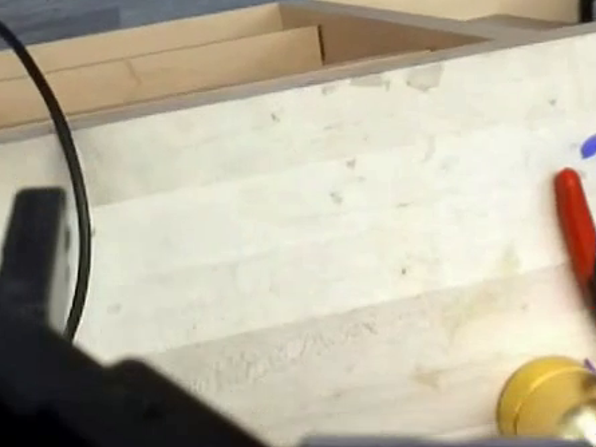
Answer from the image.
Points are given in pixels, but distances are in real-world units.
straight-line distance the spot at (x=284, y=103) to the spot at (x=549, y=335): 0.226 m
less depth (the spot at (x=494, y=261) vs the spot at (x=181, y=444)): The spot at (x=181, y=444)
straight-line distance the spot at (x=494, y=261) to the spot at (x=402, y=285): 0.059 m
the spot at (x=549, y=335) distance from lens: 0.641 m
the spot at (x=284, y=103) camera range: 0.553 m
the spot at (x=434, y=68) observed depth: 0.576 m
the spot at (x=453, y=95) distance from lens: 0.583 m
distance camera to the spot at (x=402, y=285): 0.603 m
